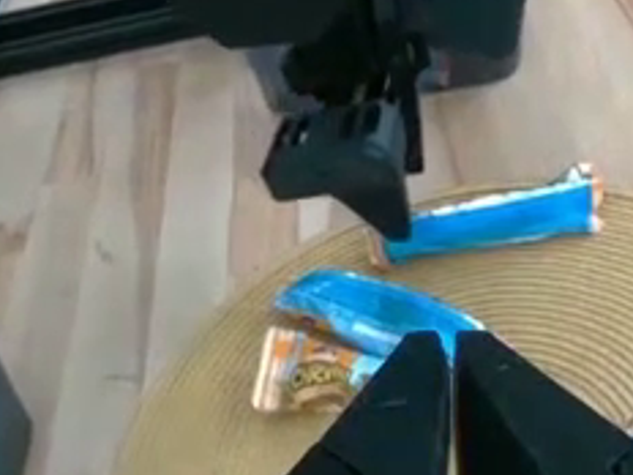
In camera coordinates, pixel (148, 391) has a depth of 46.6 centimetres.
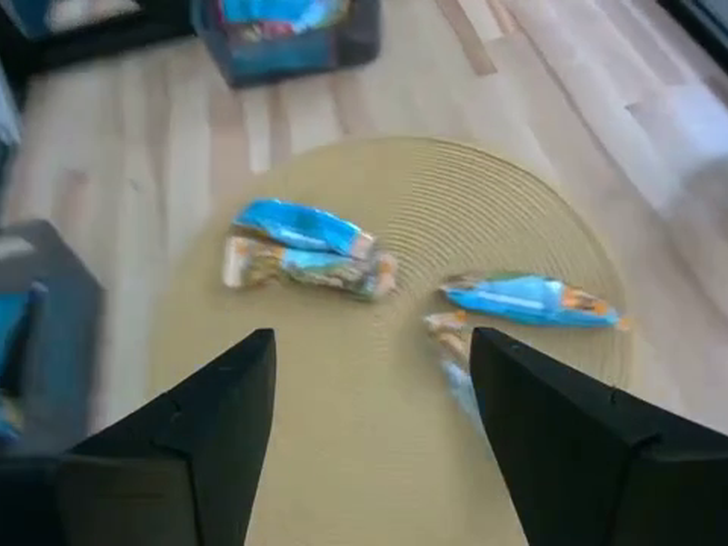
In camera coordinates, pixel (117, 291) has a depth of 42.1 centimetres.
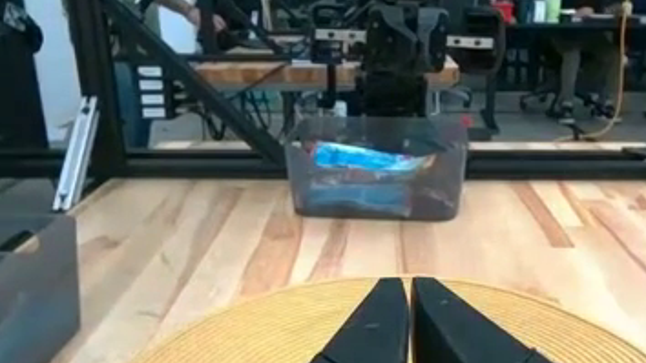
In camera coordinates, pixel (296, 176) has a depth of 64.6 centimetres.
